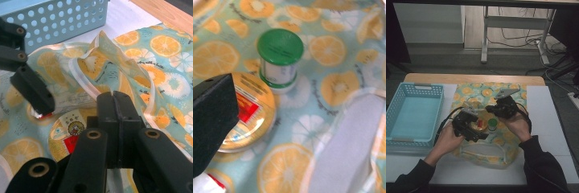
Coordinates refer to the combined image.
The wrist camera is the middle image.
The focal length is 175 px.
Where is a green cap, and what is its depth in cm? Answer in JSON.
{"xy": [279, 60], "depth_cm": 14.7}
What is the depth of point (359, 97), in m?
0.208
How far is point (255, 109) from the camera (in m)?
0.150
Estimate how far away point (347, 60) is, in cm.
21.8
